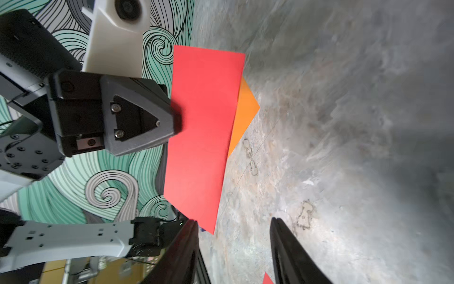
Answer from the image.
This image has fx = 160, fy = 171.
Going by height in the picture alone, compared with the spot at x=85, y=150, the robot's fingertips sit lower.
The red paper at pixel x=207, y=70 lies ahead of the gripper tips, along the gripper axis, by 0.045 metres.
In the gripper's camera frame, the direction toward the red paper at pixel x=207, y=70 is up.
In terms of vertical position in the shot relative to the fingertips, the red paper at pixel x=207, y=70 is further up.
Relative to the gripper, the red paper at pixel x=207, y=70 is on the left.
